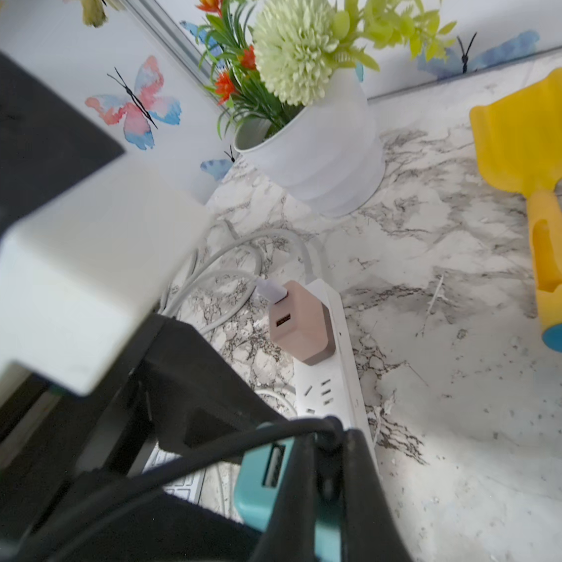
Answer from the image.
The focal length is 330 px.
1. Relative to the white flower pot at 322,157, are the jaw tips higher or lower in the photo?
Lower.
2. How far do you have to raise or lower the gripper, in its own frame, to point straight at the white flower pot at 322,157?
Up by 3.6 cm.
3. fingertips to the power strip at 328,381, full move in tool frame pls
Right by 0.5 cm / down by 8.2 cm / forward by 10.8 cm.
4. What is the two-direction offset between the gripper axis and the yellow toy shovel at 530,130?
Right by 15.7 cm / up by 5.9 cm.
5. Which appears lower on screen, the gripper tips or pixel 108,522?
Pixel 108,522.
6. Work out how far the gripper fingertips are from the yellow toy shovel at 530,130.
26.5 cm.
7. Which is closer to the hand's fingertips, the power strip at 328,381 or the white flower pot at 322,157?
The power strip.
